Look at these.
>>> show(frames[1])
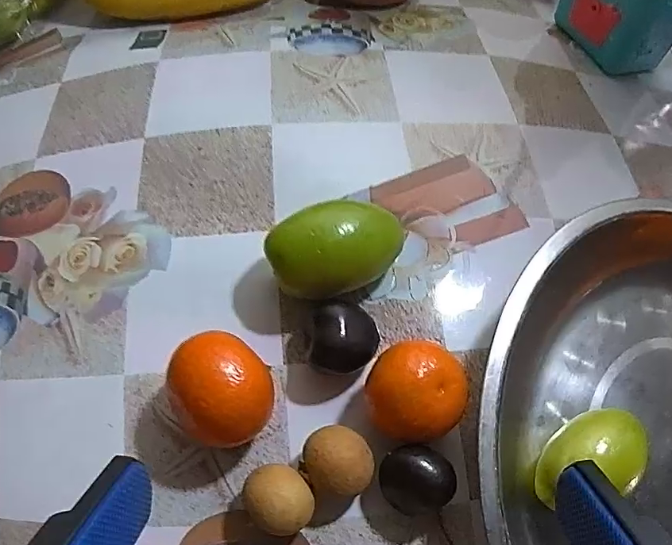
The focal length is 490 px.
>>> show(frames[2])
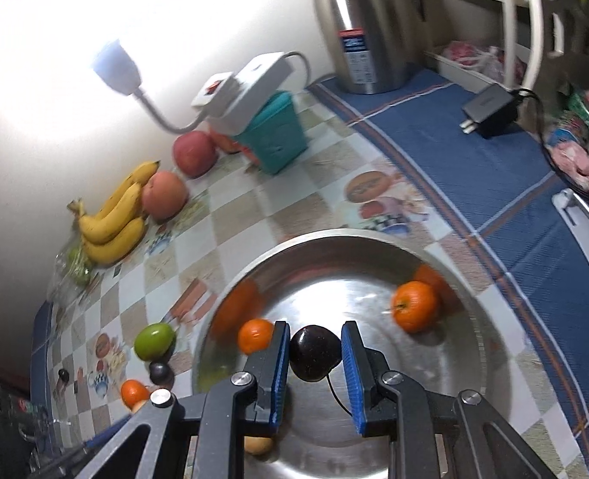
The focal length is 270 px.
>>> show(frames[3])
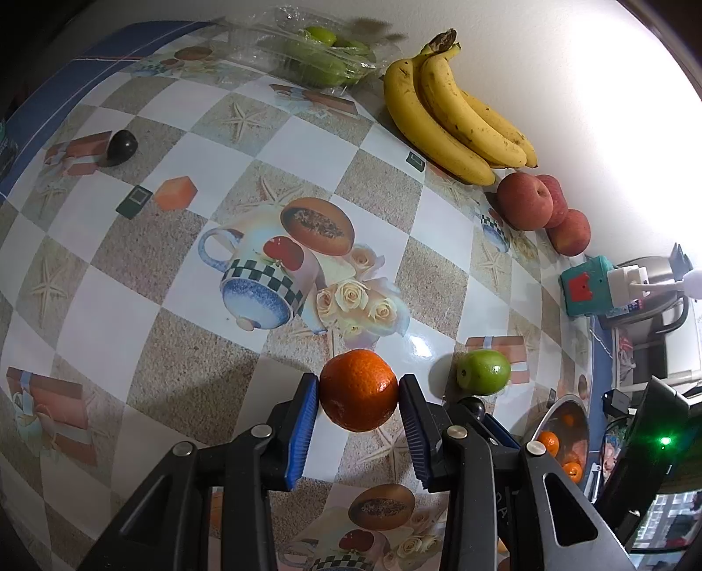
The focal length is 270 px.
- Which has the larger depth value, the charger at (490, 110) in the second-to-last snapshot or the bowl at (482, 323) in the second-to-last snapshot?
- the charger
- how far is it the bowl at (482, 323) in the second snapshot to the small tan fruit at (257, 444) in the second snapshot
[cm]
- around 19.1 cm
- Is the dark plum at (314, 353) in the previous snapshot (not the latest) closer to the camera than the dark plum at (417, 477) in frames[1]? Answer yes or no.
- yes
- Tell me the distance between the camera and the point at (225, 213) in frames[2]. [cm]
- around 33.1 cm
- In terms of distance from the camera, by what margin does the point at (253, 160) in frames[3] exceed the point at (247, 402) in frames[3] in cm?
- around 3.0 cm
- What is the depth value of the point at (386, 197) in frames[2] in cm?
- around 25.4 cm
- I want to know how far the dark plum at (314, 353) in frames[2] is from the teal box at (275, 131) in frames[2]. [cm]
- around 25.6 cm
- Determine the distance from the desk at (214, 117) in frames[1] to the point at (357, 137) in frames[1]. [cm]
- around 7.5 cm
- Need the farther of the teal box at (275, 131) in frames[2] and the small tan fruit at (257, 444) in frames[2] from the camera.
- the teal box
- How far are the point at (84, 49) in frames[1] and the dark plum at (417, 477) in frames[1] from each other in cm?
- around 31.9 cm
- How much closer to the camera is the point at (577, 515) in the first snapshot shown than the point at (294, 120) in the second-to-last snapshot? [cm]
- 21.3 cm
